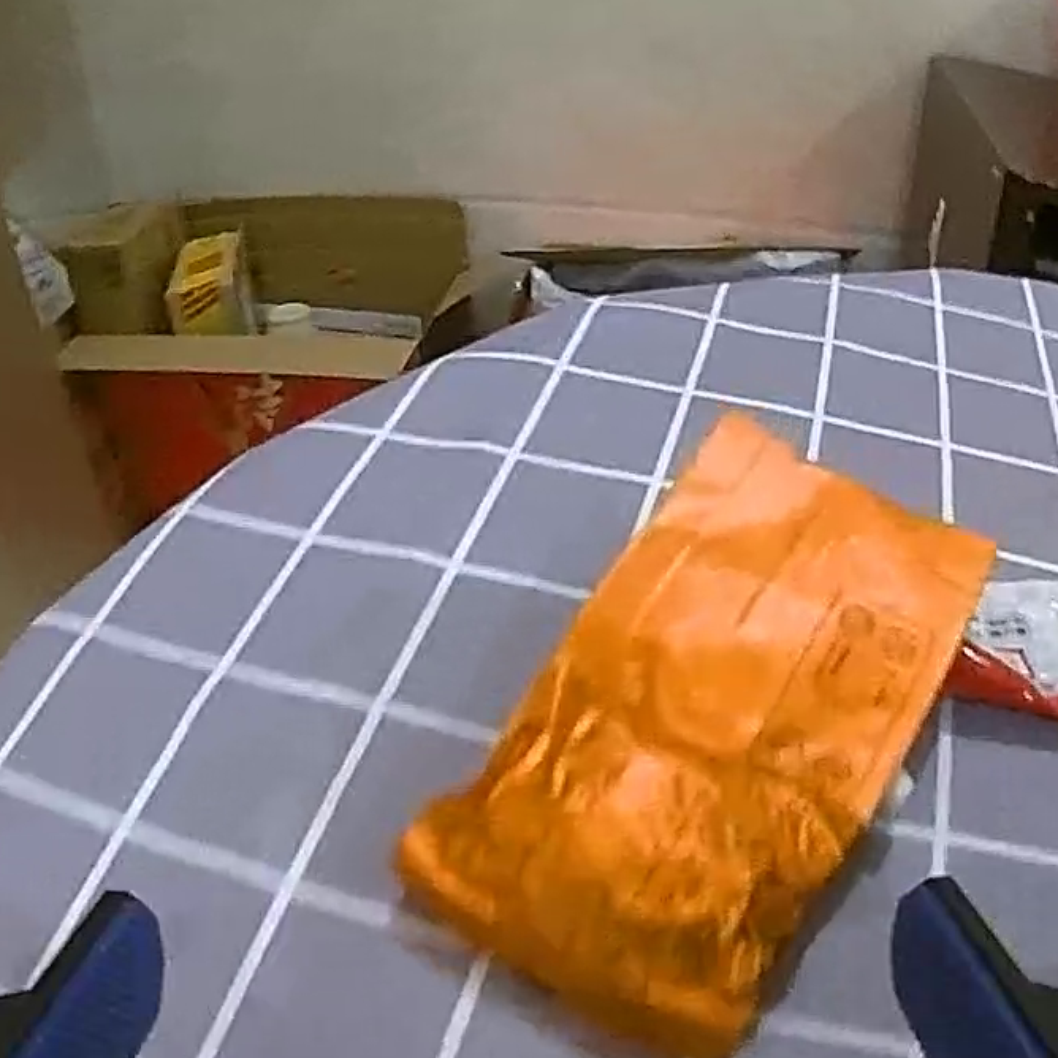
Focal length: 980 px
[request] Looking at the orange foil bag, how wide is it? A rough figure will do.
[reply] 5 cm
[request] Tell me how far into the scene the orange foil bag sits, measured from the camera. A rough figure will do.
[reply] 14 cm
